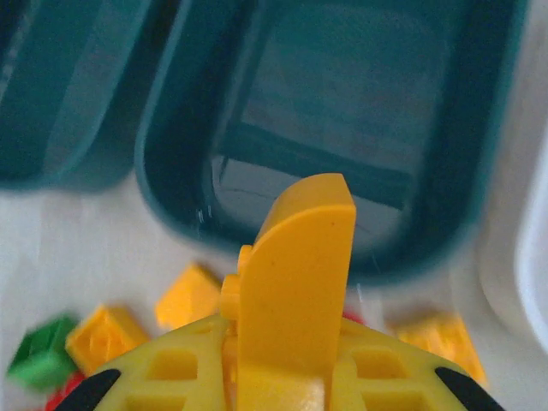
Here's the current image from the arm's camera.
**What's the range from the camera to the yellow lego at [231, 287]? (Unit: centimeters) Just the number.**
7.1

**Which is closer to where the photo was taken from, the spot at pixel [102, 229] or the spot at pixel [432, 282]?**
spot at pixel [432, 282]

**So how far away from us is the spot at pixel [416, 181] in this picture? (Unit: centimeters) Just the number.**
20.1

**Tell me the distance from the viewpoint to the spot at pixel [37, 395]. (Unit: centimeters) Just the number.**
22.3

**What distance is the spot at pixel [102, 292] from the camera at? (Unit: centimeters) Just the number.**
22.8

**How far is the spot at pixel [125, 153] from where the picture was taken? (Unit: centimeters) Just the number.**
21.0

